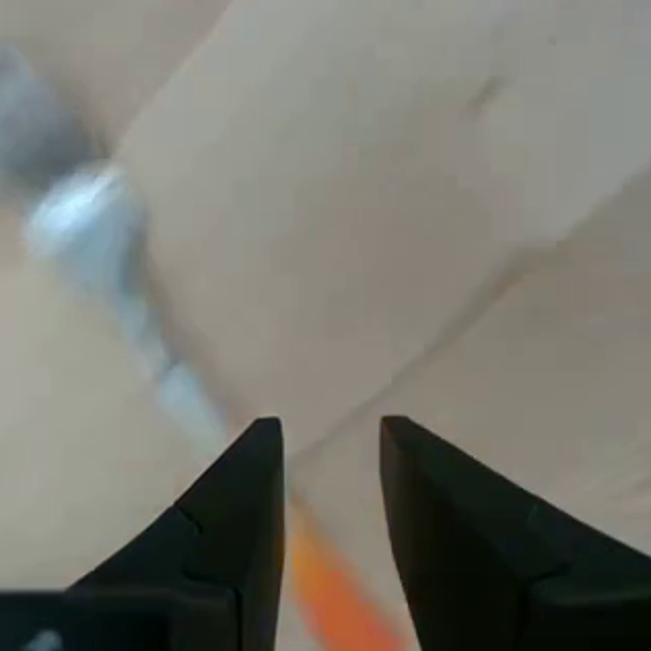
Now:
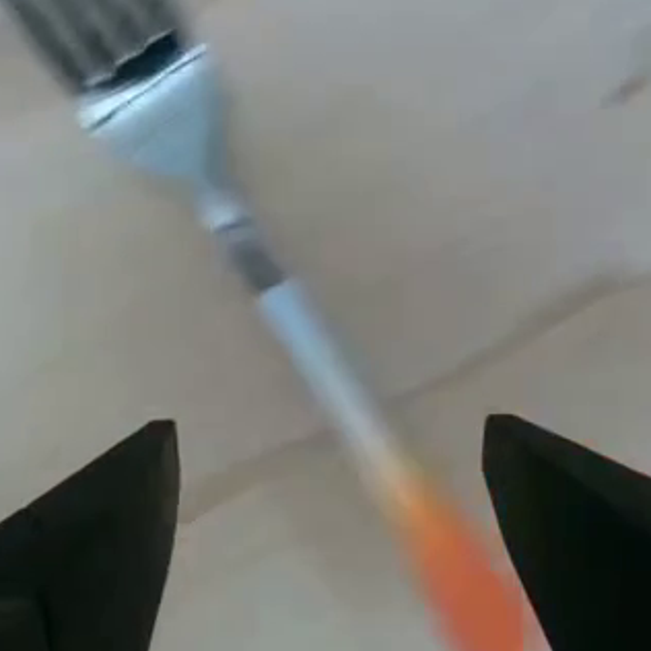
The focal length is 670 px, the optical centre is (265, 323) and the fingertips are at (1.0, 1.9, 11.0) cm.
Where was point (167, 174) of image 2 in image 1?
[95, 284]
